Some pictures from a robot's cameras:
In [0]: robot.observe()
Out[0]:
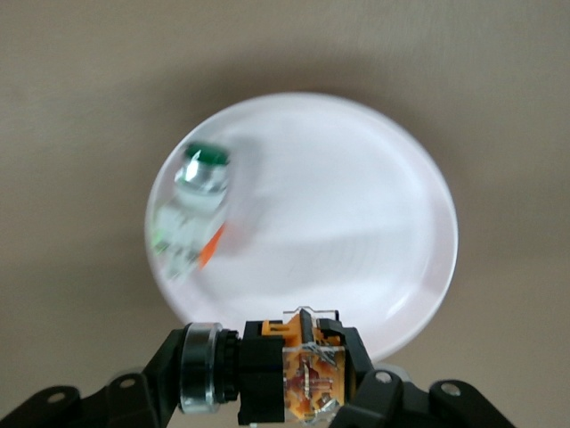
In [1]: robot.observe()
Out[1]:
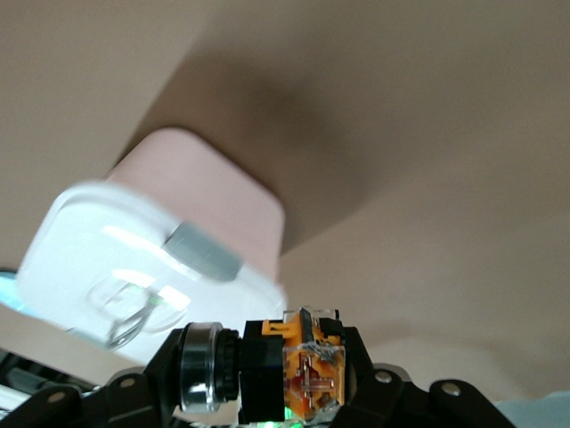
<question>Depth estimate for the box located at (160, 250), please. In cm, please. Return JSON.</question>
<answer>{"answer_cm": 29.2}</answer>
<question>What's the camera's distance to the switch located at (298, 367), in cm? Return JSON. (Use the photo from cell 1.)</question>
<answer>{"answer_cm": 13.0}</answer>
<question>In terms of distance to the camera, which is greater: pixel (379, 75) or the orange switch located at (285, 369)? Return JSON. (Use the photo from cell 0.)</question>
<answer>{"answer": "pixel (379, 75)"}</answer>
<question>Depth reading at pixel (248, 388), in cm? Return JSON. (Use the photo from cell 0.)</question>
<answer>{"answer_cm": 12.8}</answer>
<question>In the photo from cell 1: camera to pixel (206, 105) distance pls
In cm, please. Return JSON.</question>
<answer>{"answer_cm": 36.3}</answer>
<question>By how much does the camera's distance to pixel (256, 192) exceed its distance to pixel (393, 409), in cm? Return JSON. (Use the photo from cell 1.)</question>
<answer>{"answer_cm": 31.5}</answer>
